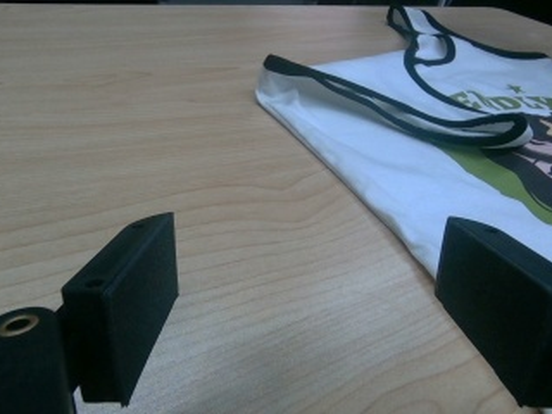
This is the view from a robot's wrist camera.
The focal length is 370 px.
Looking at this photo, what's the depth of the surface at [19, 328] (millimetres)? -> About 62mm from the camera.
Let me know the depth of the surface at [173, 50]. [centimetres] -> The camera is 33cm from the surface at [173, 50].
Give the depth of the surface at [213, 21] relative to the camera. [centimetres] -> Somewhere near 41cm.
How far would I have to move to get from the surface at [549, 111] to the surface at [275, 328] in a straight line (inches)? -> The distance is about 13in.
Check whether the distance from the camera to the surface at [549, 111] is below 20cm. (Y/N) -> N
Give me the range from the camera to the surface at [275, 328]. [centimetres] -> The depth is 14cm.
